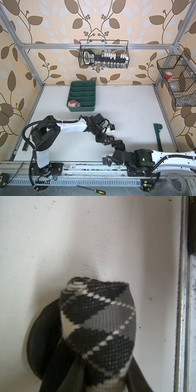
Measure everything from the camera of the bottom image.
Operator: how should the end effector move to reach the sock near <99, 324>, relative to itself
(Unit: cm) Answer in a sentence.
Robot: Move the gripper 0.3cm left, 3.9cm up and 1.2cm back.
